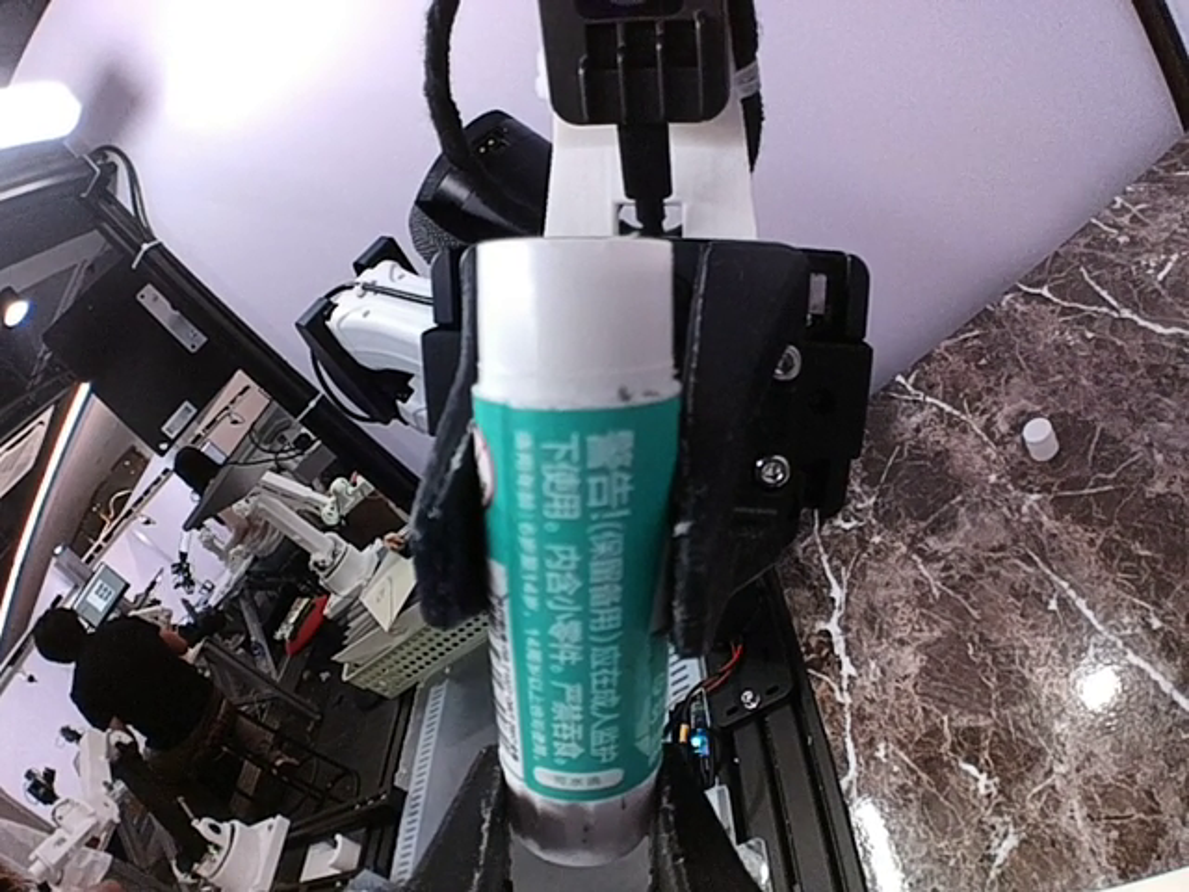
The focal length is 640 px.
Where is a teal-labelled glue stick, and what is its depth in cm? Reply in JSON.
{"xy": [576, 391], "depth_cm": 6.1}
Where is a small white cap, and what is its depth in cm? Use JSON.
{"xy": [1043, 445], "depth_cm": 37.3}
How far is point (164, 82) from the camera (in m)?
0.47
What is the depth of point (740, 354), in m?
0.09
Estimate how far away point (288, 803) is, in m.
2.35
